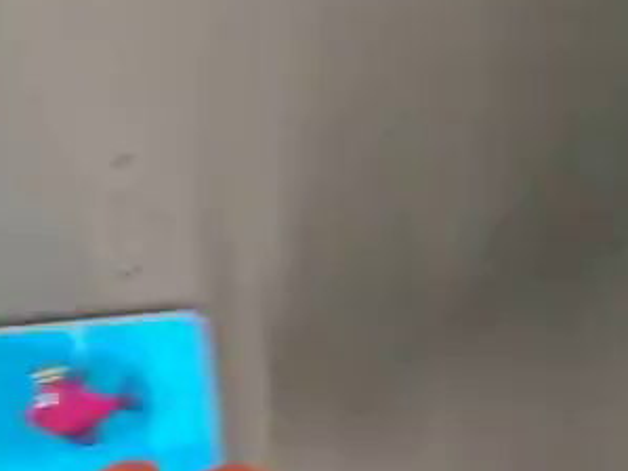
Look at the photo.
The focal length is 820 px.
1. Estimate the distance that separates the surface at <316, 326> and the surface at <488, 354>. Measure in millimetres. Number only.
46
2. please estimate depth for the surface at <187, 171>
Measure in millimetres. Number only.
202
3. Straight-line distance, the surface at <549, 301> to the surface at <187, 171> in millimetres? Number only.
99
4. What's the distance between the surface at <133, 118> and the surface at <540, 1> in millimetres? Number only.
103
